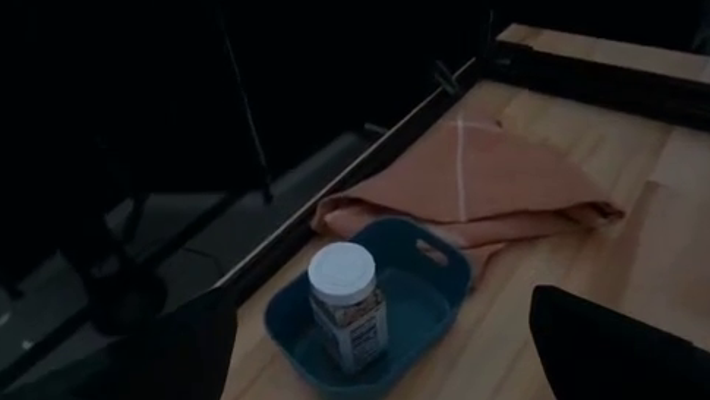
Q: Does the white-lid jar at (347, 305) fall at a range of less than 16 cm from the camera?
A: no
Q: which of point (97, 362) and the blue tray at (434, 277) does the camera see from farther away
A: The blue tray at (434, 277) is further.
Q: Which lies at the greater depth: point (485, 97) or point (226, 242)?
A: Point (226, 242) lies farther out.
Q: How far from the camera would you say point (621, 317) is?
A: It's roughly 8.9 cm from the lens.
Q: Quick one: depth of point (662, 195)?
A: 48.9 cm or so.
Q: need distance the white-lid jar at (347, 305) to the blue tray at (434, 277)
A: I'd say 12.7 cm.
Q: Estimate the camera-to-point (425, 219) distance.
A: 46.8 cm from the camera.
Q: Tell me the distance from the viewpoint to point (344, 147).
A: 207.6 cm, roughly.
